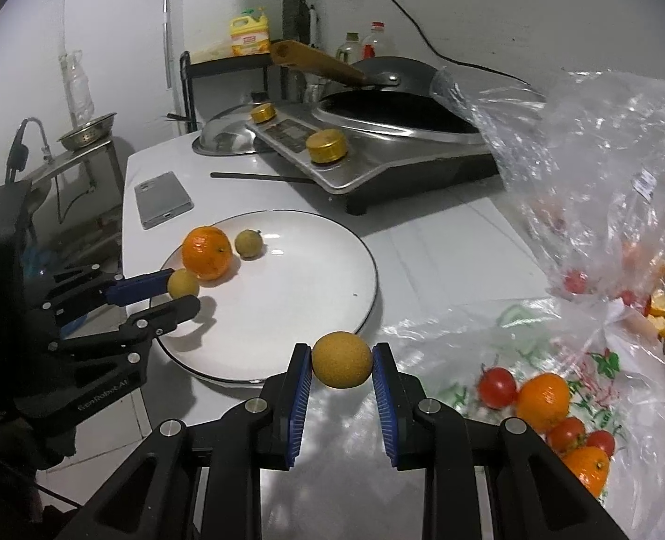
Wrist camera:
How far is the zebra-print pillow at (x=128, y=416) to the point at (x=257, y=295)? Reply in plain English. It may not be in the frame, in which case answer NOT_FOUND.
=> NOT_FOUND
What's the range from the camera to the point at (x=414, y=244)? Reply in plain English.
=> The point at (x=414, y=244) is at a depth of 0.289 metres.
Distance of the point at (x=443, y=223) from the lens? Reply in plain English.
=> The camera is separated from the point at (x=443, y=223) by 0.319 metres.
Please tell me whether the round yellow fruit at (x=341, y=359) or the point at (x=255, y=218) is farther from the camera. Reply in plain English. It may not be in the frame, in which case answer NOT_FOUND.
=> Of the round yellow fruit at (x=341, y=359) and the point at (x=255, y=218), the one with the larger depth is the point at (x=255, y=218).
